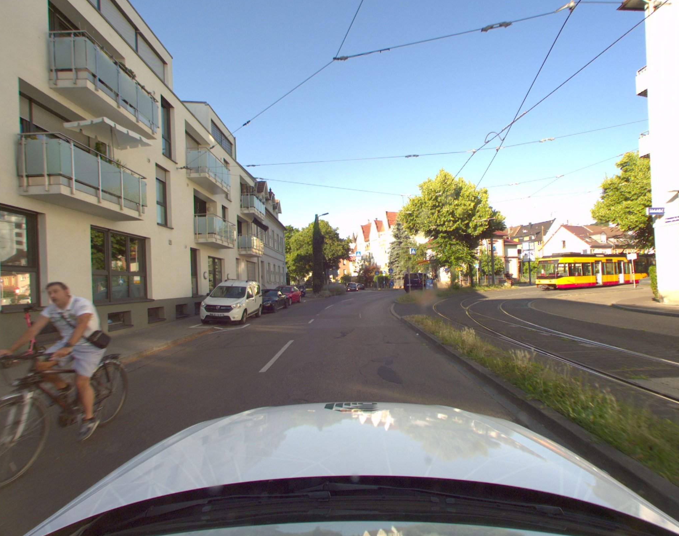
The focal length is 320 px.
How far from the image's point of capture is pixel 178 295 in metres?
14.4

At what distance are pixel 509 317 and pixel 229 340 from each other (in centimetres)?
964

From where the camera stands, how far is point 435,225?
99.0 ft

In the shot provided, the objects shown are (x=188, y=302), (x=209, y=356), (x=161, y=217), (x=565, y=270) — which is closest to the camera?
(x=209, y=356)

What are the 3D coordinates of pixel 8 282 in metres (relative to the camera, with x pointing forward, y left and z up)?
(7.32, 7.40, -0.33)

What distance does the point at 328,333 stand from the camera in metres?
9.98

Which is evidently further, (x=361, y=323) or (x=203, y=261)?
(x=203, y=261)

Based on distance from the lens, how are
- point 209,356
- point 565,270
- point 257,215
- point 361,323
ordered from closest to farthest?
point 209,356, point 361,323, point 257,215, point 565,270

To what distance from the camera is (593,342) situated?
675cm

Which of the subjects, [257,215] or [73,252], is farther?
[257,215]

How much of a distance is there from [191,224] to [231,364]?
11.2 meters

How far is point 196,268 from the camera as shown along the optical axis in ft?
53.9

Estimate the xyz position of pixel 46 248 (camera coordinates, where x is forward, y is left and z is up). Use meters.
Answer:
(8.31, 7.40, 0.47)

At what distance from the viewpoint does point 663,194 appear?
1341cm

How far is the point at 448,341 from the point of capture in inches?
272

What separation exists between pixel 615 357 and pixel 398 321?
279 inches

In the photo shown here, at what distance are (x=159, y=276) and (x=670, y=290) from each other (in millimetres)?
21177

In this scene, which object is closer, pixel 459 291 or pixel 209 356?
pixel 209 356

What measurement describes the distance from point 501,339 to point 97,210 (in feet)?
36.0

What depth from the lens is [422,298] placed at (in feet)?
75.7

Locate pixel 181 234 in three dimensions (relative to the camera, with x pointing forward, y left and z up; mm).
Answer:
(15010, 7305, 1509)

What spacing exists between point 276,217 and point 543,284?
94.6 ft

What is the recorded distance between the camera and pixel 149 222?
12.7m
